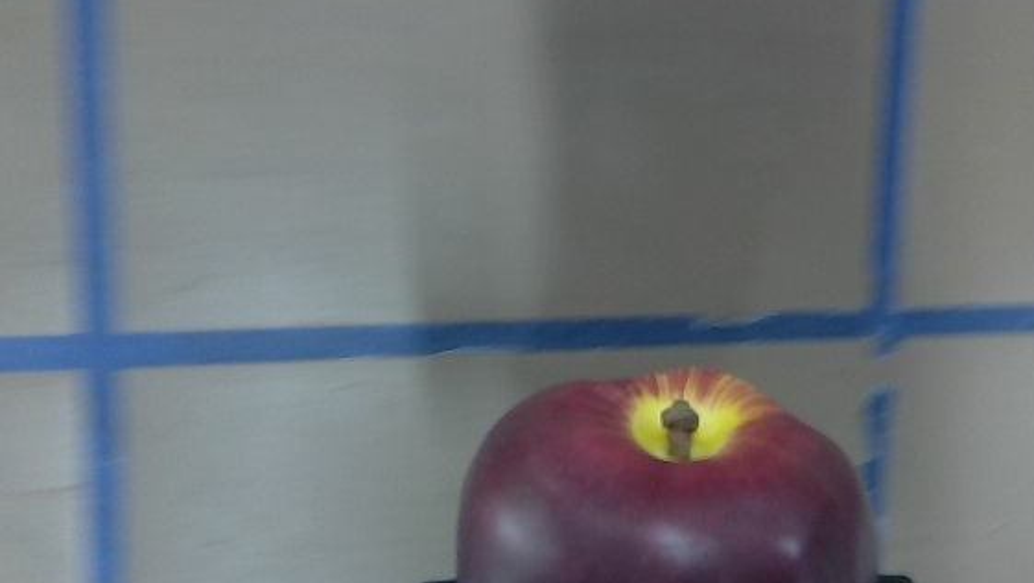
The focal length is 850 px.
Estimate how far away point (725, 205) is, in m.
0.273
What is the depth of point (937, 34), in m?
0.279
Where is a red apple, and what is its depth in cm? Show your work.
Location: (669, 545)
Edge pixels: (459, 558), (874, 558)
Span in pixels = 874 − 459 = 415 px
True span ≈ 7.3 cm
Depth = focal length × true span ÷ span in pixels = 850 × 7.3 ÷ 415 = 15.0 cm
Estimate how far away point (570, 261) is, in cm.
26.6
